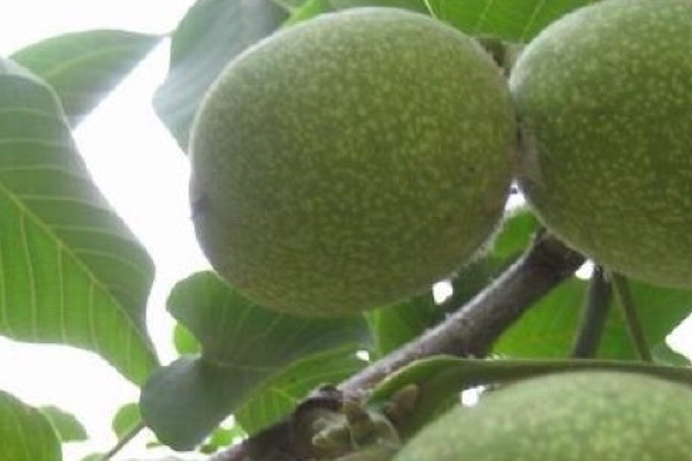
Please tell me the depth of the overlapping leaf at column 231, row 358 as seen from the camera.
Approximately 15.6 inches.
